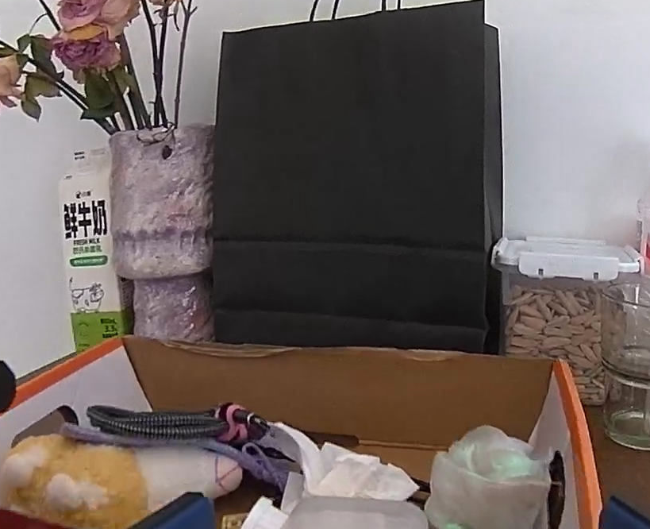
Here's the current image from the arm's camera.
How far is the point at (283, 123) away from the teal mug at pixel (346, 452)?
I can't spot any teal mug.
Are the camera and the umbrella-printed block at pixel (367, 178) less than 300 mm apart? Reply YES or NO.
I don't see an umbrella-printed block.
